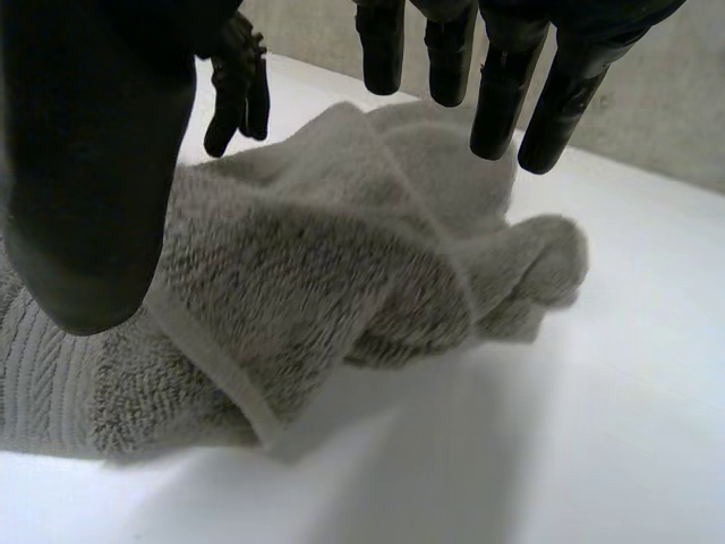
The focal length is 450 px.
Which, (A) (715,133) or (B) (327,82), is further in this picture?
(B) (327,82)

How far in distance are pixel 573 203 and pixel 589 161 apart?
199mm

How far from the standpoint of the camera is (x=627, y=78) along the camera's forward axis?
62.3cm

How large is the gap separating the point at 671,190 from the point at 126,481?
0.68 m

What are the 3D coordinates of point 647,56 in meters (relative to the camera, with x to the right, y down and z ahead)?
(0.393, -0.289, 0.601)

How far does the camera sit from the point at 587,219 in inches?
18.02

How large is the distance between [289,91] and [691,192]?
1.967ft

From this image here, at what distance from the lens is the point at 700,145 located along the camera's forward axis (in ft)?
1.99

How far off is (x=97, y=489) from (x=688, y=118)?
761 millimetres

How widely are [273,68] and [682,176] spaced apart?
692 millimetres

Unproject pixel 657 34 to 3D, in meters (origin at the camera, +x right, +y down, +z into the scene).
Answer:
(0.397, -0.310, 0.587)

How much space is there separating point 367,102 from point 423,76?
0.13 m

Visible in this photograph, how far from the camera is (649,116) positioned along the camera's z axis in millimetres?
624

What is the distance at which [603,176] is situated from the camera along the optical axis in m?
0.59

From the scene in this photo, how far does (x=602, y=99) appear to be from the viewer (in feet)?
2.12

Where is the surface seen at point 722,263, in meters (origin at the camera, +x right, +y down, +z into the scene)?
(0.334, -0.004, 0.405)

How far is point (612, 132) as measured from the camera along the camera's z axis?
2.153 ft

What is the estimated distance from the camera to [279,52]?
931 millimetres

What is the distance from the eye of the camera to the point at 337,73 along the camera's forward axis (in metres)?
0.87
